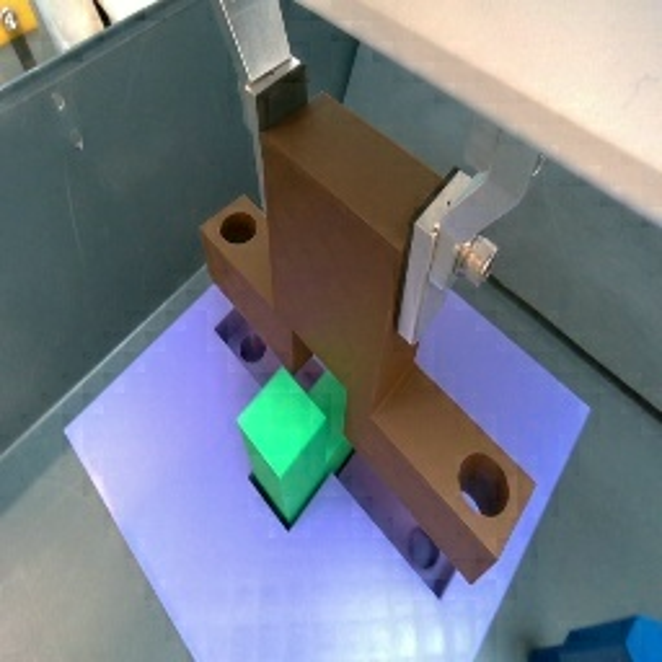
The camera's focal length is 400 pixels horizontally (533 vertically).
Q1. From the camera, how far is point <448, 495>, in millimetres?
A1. Around 153 millimetres

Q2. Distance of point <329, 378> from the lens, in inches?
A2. Around 9.7 inches

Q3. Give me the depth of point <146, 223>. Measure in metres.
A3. Around 0.318 metres

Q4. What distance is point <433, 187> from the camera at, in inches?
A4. Around 4.9 inches

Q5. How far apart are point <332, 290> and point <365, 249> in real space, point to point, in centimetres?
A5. Around 2.7 centimetres

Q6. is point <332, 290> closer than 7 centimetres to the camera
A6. Nope

